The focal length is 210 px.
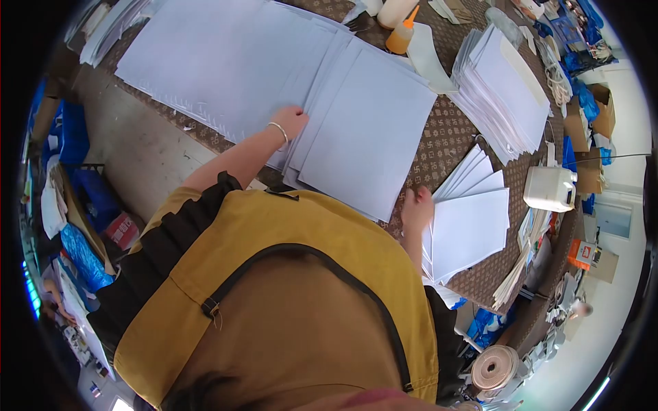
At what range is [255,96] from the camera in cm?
43.8

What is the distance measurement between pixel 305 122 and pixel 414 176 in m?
0.336

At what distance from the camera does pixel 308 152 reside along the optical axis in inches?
18.19

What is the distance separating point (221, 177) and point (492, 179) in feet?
2.670

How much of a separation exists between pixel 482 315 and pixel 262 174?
7.797 ft

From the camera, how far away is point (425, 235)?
60.4 cm

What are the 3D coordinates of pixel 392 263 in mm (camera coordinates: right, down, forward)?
(64, 75, 240)

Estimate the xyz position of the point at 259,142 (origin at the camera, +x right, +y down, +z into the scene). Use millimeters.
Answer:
(-130, -96, 317)

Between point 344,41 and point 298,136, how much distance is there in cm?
30.9

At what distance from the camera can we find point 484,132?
2.017 feet

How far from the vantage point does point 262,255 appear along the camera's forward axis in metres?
0.169

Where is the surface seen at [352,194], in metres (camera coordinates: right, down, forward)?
(0.032, -0.016, 0.515)

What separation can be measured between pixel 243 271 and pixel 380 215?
1.402ft

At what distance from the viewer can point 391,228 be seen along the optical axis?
580mm

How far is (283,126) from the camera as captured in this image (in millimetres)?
382

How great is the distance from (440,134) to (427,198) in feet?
0.771

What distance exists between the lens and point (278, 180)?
0.503 metres

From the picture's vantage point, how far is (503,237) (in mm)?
676
